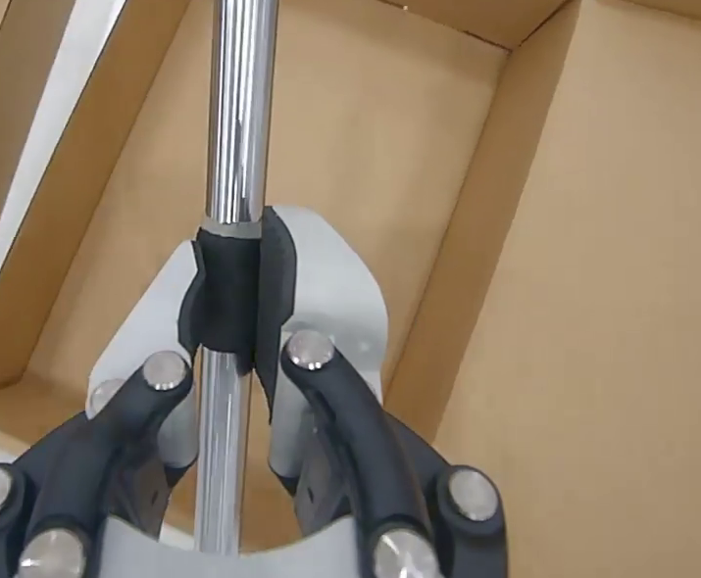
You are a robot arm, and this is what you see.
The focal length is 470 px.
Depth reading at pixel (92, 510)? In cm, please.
6.5 cm
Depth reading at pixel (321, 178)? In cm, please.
28.0 cm
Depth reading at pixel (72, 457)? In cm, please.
7.0 cm
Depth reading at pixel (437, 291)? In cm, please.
28.2 cm
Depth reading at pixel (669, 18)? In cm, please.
24.1 cm
